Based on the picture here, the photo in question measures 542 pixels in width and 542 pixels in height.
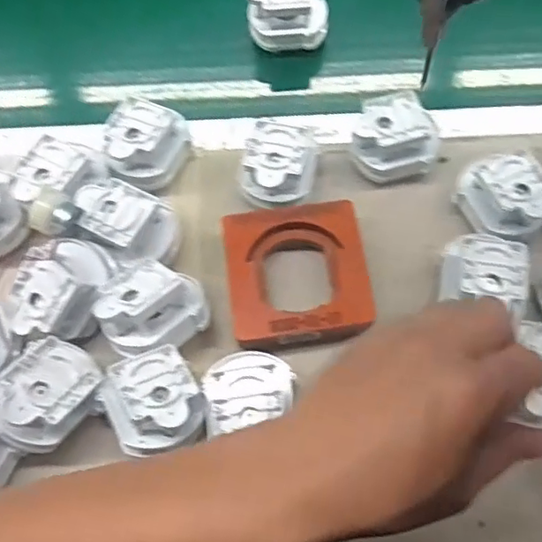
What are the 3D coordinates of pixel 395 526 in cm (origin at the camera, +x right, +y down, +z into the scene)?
(5.1, 10.4, 23.2)

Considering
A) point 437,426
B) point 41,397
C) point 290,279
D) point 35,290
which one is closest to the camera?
point 437,426

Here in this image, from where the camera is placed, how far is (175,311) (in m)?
0.398

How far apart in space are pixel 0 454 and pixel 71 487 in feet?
0.462

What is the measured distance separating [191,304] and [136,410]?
0.083 metres

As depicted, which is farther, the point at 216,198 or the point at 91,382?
the point at 216,198

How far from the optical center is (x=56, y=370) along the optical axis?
0.371m

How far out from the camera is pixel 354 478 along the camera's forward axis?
0.228 m

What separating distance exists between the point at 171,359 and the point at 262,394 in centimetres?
6.5

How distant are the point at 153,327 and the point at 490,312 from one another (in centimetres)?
22.3

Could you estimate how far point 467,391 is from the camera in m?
0.225

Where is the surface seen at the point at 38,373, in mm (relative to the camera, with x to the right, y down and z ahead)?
(-144, 64, 366)

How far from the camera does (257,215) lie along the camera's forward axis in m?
0.434

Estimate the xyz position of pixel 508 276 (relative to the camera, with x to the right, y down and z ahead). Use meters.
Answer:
(0.161, 0.004, 0.383)

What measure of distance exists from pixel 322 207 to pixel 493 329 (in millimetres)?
203

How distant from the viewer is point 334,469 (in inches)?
9.12

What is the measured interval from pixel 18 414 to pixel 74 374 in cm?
4.0

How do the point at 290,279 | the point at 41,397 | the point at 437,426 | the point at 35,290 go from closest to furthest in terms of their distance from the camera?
the point at 437,426, the point at 41,397, the point at 35,290, the point at 290,279

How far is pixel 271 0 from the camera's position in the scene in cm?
50.2

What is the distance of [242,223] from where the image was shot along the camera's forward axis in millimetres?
432

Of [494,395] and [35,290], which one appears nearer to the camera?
[494,395]

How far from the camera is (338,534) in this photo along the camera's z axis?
227mm

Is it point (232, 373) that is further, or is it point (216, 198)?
point (216, 198)
